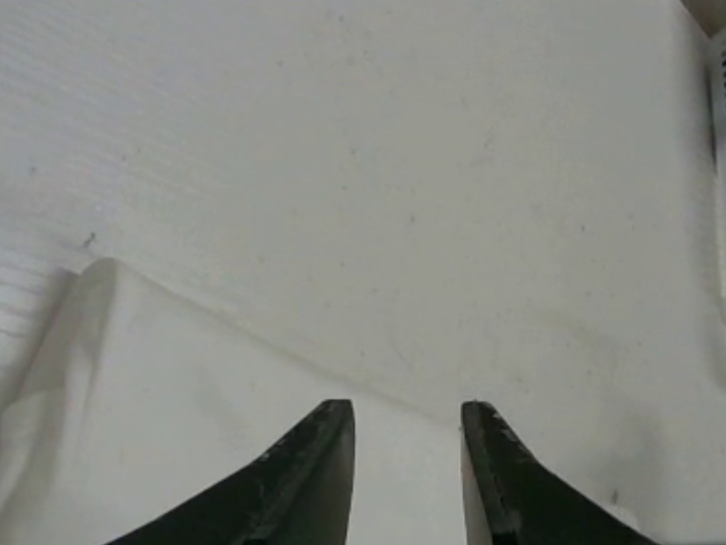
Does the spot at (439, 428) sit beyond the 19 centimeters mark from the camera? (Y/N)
Y
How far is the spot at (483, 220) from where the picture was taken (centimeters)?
about 37.9 centimeters
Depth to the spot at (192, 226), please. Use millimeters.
about 254 millimeters
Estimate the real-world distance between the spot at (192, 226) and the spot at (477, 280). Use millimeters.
about 157 millimeters
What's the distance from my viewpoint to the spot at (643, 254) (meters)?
about 0.522 meters
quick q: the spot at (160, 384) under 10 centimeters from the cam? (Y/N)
N
